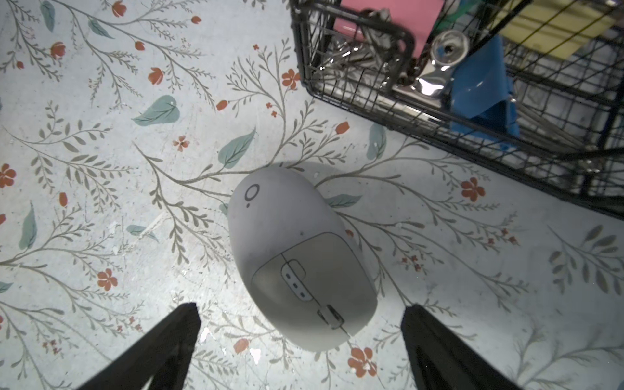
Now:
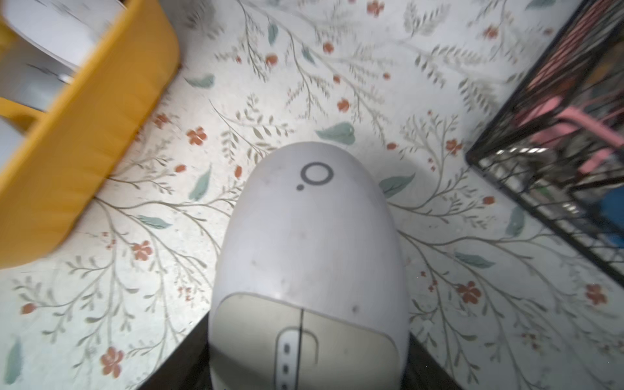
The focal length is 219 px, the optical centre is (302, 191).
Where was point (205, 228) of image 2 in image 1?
[49, 273]
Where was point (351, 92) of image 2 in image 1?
[161, 56]
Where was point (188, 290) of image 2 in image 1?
[53, 342]
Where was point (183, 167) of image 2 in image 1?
[3, 216]
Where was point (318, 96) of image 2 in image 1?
[124, 75]
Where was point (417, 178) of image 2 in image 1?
[259, 132]
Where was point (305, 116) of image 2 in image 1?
[116, 106]
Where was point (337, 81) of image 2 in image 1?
[141, 48]
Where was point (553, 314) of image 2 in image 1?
[431, 227]
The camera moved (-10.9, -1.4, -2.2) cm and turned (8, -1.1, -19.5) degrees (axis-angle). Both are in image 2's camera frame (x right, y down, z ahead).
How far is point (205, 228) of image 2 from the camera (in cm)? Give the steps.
Match in image 1: (49, 273)
Lens distortion: small
Corrected for the turn = (49, 273) rotated by (-8, 1.1, 19.5) degrees = (32, 215)
Shift in x = 32 - 205 = -173 px
Pixels from centre = 32 - 302 = -270 px
Depth = (focal length · move right - pixels from centre · move ahead) / shift = (219 · (-10.9) - (-270) · (-2.2)) / (-173) = (-2387.1 - 594) / (-173) = -2981.1 / (-173) = 17.2 cm
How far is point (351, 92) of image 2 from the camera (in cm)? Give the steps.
Match in image 1: (161, 56)
Lens distortion: small, but non-square pixels can throw off triangulation
Depth by eye ≈ 19.1 cm
